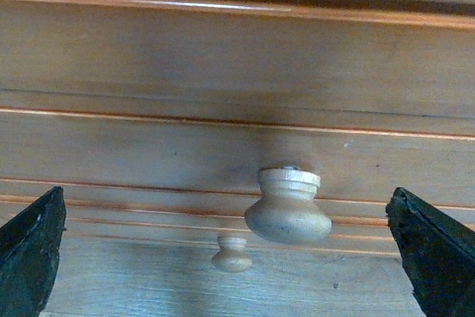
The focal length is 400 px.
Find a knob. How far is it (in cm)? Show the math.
Pixel: (287, 217)
Endpoints: (283, 168), (290, 243)
Span in pixels = √((290 − 283)² + (243 − 168)²) = 75 px
True span ≈ 2.0 cm
Distance = focal length × true span / span in pixels = 400 × 2.0 / 75 = 10.7 cm
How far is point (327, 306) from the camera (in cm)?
38.5
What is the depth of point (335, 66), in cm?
6.4
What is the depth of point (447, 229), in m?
0.08
